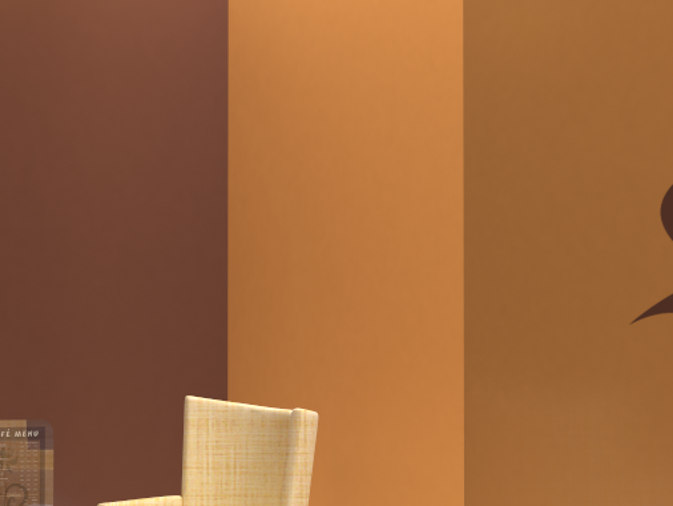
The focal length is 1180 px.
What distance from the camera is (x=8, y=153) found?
15.3 ft

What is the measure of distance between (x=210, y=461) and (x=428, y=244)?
108 centimetres

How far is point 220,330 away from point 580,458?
2061mm

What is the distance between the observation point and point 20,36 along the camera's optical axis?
4.71 meters

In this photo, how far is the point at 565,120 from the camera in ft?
12.3

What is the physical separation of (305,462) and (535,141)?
4.13ft

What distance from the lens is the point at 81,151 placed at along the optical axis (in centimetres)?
486

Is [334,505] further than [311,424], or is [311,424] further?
[334,505]

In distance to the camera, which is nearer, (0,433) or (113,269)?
(0,433)

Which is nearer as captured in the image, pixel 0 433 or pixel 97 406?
pixel 0 433

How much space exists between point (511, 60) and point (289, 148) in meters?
1.27

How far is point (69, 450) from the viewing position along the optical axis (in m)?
4.76

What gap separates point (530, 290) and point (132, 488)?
6.71 feet

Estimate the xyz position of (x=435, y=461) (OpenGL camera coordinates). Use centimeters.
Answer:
(35, -73, -415)

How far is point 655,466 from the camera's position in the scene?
3.42 metres

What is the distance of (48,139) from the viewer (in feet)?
15.6

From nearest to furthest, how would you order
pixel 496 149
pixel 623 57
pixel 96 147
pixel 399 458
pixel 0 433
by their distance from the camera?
pixel 0 433, pixel 623 57, pixel 496 149, pixel 399 458, pixel 96 147

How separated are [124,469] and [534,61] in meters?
2.40

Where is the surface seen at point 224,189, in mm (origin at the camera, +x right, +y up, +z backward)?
(-505, 283, -5284)

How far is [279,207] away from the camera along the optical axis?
4968 millimetres

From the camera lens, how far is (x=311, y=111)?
4.81 m

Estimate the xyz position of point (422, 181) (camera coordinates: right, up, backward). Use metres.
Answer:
(0.30, 0.25, -4.26)

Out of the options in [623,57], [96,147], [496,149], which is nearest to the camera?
[623,57]
